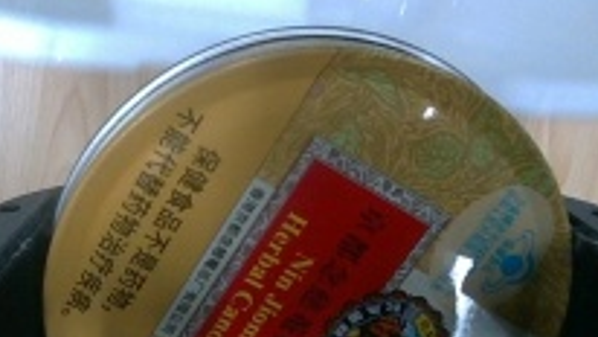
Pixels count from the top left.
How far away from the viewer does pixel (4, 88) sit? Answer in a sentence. In this image, the depth of pixel (4, 88) is roughly 23.1 cm.
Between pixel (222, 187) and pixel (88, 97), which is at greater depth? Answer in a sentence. Seen from the camera, of pixel (222, 187) and pixel (88, 97) the further one is pixel (88, 97).
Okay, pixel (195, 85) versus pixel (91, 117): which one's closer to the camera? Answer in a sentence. Checking pixel (195, 85) against pixel (91, 117), the one with less depth is pixel (195, 85).
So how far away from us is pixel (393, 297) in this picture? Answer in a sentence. Pixel (393, 297) appears at a camera distance of 8.1 cm.
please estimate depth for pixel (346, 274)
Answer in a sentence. Pixel (346, 274) has a depth from the camera of 7.9 cm.
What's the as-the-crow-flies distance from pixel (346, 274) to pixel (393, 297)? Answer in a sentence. The distance from pixel (346, 274) to pixel (393, 297) is 0.7 cm.
